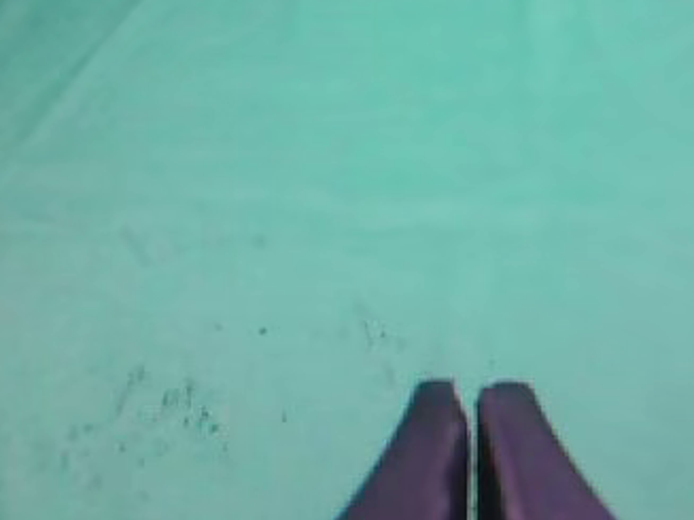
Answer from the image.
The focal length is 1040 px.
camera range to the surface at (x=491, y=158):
43.9 cm
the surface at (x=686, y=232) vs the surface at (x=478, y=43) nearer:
The surface at (x=686, y=232)
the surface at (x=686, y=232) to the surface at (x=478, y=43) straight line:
18.5 cm
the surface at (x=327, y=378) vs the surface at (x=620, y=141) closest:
The surface at (x=327, y=378)
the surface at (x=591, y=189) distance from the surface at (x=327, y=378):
13.5 cm
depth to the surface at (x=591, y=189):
41.0 cm
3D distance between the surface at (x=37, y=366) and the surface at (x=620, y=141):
24.3 cm
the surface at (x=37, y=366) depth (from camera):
38.7 cm
